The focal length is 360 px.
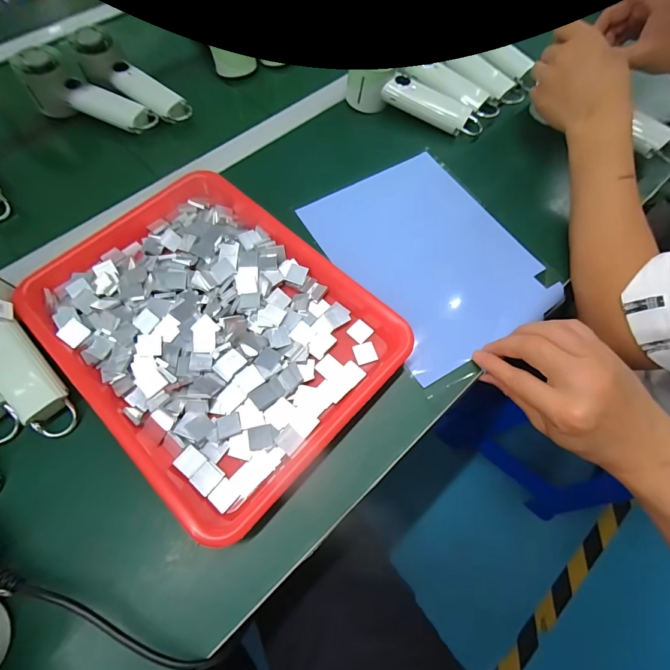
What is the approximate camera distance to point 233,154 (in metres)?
0.475

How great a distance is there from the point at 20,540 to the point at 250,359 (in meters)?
0.221

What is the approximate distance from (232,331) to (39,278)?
207 mm

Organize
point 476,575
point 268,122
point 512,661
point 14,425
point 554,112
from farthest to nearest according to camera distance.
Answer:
point 476,575 → point 512,661 → point 268,122 → point 554,112 → point 14,425

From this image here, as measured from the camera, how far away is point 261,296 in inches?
14.39

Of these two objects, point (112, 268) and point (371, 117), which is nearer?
point (112, 268)

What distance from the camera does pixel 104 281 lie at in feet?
1.212

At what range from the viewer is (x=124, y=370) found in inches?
13.09

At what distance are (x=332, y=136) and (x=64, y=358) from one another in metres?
0.436

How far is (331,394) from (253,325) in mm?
102

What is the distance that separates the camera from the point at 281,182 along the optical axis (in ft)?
1.637

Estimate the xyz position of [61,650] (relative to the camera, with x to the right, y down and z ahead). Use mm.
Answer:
(-198, 229, 261)

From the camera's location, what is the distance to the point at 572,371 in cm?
27.7

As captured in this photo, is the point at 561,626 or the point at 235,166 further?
the point at 561,626

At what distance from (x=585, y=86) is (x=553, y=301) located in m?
0.230

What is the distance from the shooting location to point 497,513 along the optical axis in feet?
3.395

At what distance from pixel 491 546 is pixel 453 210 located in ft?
3.235

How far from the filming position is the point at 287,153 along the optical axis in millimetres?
506

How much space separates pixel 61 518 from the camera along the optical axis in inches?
11.40

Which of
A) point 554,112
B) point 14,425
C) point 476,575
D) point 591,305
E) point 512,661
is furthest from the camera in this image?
point 476,575

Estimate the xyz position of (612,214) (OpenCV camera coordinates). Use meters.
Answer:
(0.279, -0.121, 0.361)

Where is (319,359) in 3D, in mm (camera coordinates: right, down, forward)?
(-15, 24, 349)

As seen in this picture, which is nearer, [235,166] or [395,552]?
[235,166]
